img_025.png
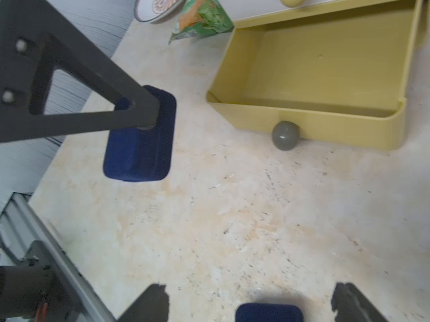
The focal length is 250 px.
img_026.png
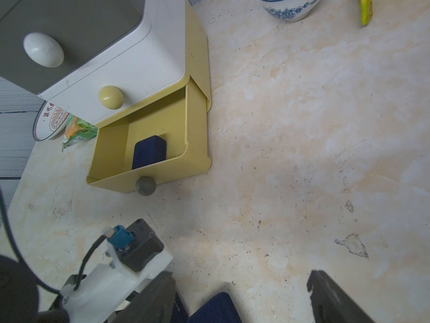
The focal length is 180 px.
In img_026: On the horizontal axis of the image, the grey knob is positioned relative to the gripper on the left.
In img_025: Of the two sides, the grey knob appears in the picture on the right.
